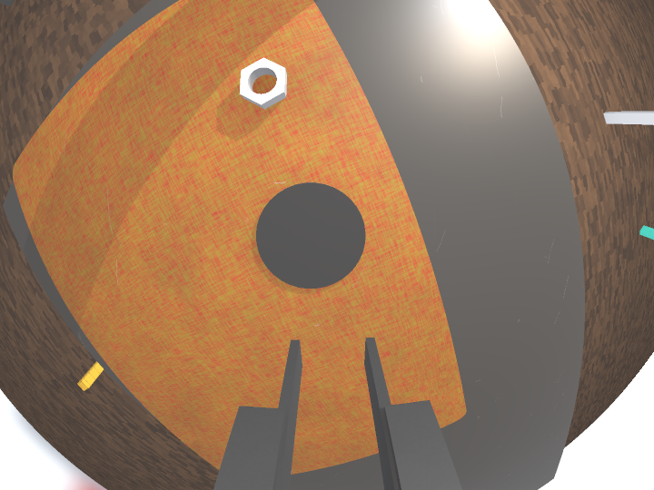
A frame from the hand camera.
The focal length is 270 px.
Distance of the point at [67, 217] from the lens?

19.5 centimetres

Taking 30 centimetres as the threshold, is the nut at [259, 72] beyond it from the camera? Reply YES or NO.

NO

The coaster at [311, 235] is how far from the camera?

21.3 centimetres

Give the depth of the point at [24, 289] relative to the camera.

92.3 centimetres

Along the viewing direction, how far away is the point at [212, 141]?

19.1 centimetres

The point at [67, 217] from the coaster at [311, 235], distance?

26.0 centimetres

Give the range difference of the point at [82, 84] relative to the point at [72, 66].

-49.1 centimetres

